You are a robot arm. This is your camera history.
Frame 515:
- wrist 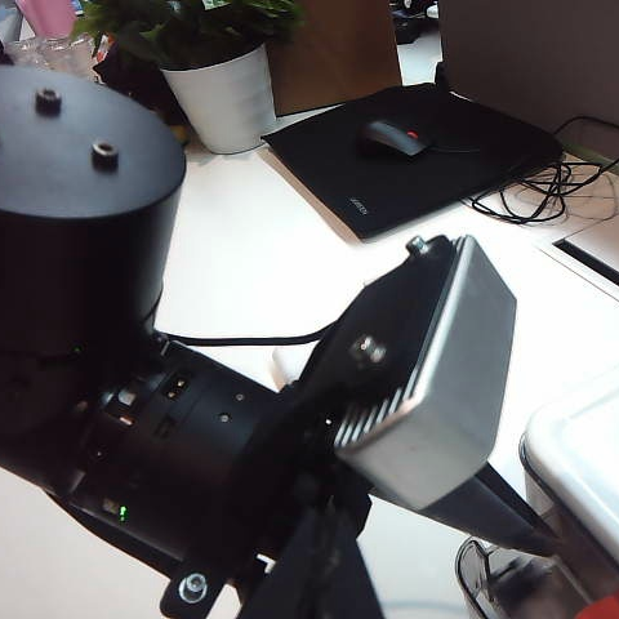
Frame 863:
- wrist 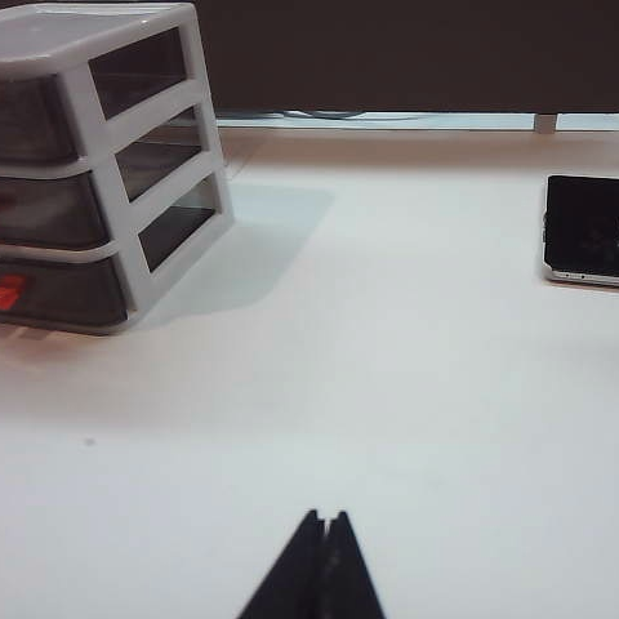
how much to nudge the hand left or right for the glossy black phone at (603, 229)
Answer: 0.162m to the right
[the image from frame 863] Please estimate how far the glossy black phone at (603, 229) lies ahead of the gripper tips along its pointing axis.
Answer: 0.338m
